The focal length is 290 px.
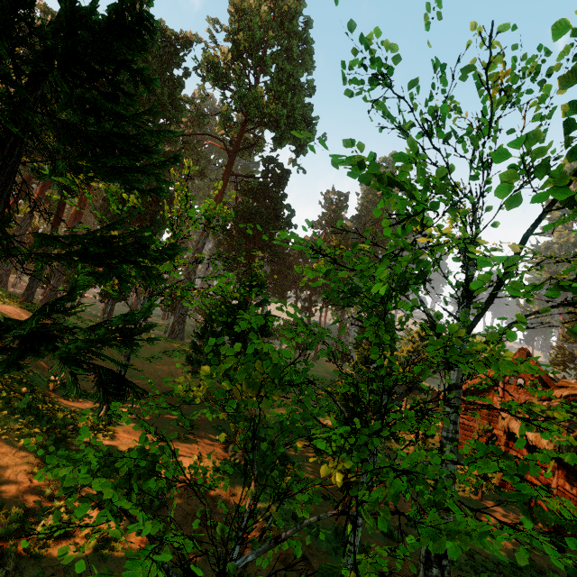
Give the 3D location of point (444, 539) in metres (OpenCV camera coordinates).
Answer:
(1.36, 2.19, 2.52)

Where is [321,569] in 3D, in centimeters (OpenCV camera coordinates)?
(24, 202, 207)

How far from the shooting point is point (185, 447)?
12125 mm

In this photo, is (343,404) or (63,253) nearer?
(63,253)

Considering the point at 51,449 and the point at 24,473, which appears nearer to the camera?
the point at 51,449

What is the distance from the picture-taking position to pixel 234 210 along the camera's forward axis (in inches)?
1640

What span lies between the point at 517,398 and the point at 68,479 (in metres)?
25.6

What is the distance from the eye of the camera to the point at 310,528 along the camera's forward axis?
8.61 m

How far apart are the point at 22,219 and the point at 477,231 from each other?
3795 centimetres

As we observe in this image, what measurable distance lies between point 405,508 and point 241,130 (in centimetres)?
4288

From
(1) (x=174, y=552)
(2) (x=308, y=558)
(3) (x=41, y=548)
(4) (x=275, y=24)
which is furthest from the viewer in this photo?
(4) (x=275, y=24)

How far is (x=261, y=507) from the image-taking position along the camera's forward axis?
884 cm

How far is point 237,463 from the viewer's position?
471 inches

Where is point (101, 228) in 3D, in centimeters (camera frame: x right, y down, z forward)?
(-433, -139, 668)

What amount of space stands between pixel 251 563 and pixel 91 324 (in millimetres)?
22771

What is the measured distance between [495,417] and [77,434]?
960 inches

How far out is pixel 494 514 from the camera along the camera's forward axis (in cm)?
1306

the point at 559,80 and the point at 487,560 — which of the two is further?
the point at 487,560

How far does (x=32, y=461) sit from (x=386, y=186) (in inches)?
464

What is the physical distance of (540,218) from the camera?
5.61m

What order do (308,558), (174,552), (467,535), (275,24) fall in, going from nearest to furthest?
(467,535) < (174,552) < (308,558) < (275,24)

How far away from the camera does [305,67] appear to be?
42.8 metres

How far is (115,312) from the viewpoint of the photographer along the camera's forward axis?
183 ft
